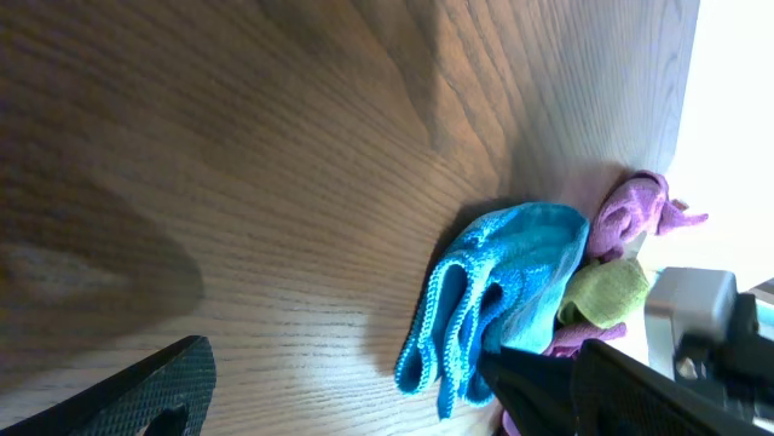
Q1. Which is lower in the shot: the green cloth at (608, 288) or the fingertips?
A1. the fingertips

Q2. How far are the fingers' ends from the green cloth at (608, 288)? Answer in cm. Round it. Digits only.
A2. 42

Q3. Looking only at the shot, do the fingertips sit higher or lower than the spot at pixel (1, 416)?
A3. higher

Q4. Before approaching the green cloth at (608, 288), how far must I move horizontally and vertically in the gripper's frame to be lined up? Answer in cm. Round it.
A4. 25 right, 19 down

